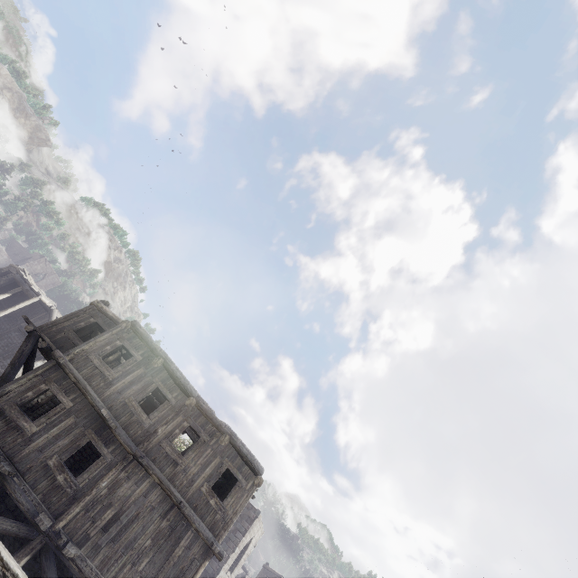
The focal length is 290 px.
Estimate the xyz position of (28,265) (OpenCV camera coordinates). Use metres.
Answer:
(-48.06, -4.41, 53.31)

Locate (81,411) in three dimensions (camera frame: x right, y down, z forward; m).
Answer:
(-7.61, 4.50, 10.62)

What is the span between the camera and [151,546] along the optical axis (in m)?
9.84

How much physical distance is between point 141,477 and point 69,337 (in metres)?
7.20

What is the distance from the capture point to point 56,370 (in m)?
10.8

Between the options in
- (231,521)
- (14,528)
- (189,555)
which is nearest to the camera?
(14,528)

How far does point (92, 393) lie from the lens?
1093 cm

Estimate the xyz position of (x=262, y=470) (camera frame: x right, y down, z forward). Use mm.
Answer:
(-1160, 7920, 12578)

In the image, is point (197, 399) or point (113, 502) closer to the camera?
point (113, 502)

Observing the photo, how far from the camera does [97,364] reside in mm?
11461

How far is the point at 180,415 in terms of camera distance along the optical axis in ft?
39.7

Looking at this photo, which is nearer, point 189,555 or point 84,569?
point 84,569

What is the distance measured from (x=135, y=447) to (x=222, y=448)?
3.39 meters

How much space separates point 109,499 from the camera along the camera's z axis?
9.84m

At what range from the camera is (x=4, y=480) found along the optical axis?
349 inches

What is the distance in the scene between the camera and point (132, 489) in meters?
10.2

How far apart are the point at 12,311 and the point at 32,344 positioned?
20354mm

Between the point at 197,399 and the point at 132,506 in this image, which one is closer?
the point at 132,506

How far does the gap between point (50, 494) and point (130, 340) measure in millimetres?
5489

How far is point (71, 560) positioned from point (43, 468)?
2860mm

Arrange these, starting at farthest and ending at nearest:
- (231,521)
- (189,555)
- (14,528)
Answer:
(231,521) → (189,555) → (14,528)

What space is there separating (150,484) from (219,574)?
19.5 meters

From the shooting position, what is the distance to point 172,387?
41.0 feet
